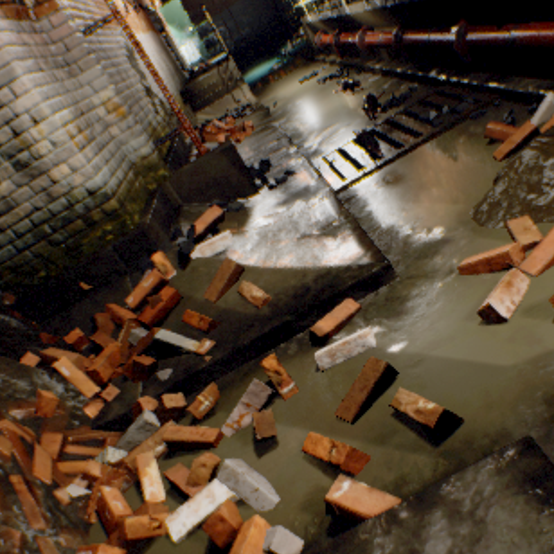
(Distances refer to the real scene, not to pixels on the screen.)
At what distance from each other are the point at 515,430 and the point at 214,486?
4.16 feet

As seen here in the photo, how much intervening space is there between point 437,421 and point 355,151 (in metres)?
4.29

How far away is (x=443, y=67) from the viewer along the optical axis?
6561 mm

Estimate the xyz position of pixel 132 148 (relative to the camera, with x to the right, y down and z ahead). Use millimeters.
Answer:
(-1297, -1140, 5631)

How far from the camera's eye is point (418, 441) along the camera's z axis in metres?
2.12

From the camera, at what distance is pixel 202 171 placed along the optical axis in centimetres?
572

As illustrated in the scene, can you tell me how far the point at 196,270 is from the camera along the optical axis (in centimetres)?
426

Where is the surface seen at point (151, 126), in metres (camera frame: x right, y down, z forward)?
(-1.55, -1.86, 7.83)

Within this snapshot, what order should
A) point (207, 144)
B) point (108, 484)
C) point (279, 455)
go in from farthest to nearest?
1. point (207, 144)
2. point (108, 484)
3. point (279, 455)

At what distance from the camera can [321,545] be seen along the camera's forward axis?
1.78 metres

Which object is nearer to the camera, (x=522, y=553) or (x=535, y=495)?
(x=522, y=553)

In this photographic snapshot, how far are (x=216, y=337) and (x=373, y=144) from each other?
247cm

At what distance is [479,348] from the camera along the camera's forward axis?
240cm

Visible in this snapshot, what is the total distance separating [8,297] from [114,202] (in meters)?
1.12

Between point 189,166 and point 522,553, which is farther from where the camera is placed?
point 189,166

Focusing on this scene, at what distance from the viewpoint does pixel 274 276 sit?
384 centimetres

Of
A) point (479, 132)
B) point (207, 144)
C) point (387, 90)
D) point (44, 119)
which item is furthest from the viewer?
point (207, 144)

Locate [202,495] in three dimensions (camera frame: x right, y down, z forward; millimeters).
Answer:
(-315, 947, 2419)

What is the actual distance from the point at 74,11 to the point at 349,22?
459cm

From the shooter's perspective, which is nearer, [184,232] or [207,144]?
[184,232]

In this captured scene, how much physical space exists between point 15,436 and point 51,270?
199cm

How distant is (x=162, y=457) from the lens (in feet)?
9.87

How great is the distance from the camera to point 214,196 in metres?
5.81
